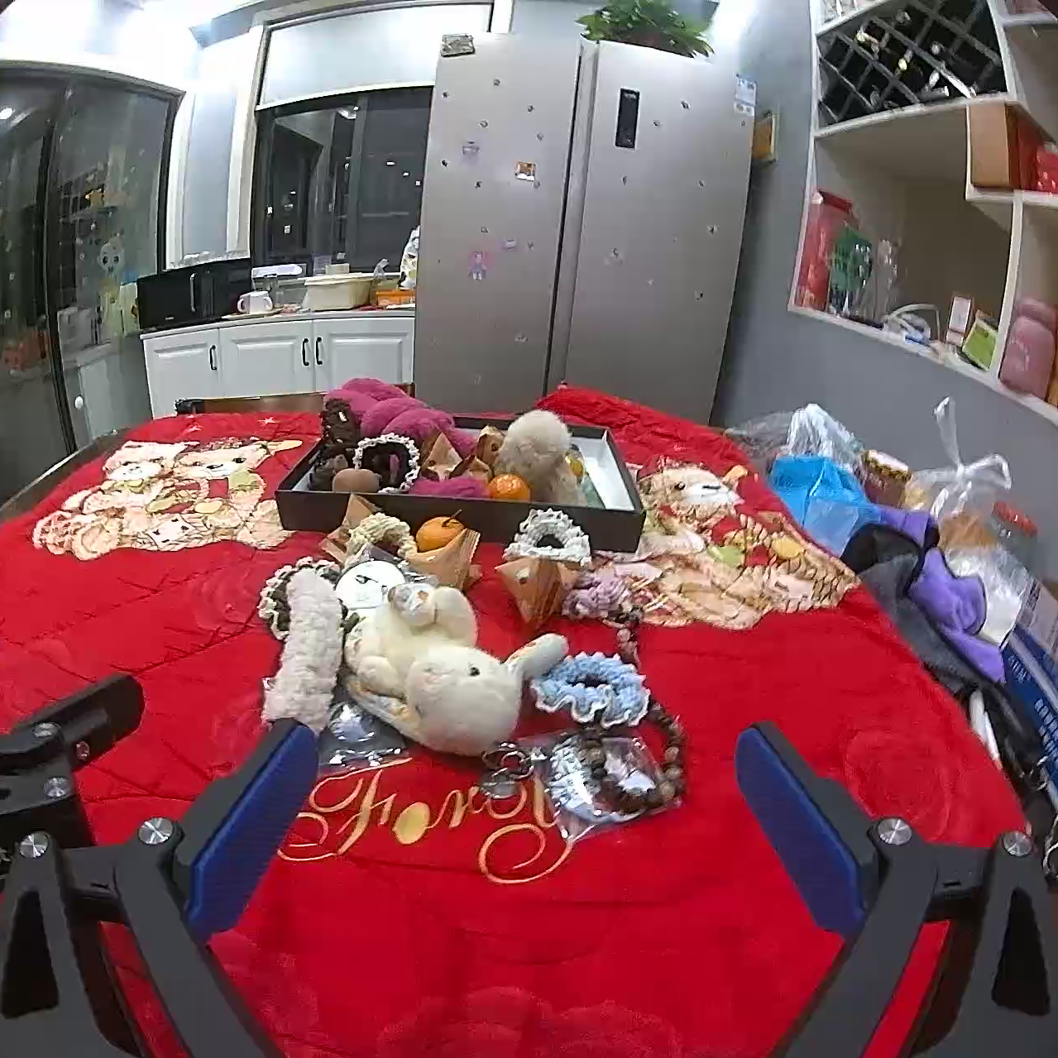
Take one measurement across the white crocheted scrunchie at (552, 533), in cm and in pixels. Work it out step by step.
True size ~ 5.6 cm
Opposite edges: (518, 531), (589, 543)
Size in pixels = sqrt((589 - 518)**2 + (543 - 531)**2) = 72 px
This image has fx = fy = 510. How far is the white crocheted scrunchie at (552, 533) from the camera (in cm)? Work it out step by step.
Depth = focal length * true size / size in pixels = 510 * 5.6 / 72 = 39.7 cm
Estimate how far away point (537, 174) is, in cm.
104.3
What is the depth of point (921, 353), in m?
0.592
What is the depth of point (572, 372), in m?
1.369
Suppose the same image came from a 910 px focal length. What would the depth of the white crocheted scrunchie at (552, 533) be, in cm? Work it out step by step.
Depth = focal length * true size / size in pixels = 910 * 5.6 / 72 = 70.8 cm
